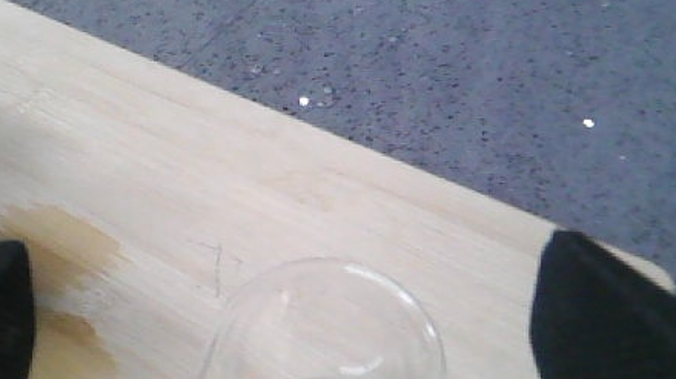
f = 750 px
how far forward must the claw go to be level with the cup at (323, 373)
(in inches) 2.1 in or so.
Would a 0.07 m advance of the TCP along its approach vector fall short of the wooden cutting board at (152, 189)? Yes
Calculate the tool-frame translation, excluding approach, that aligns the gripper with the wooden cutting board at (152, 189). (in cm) Move 4.9 cm to the left and 6.1 cm down.
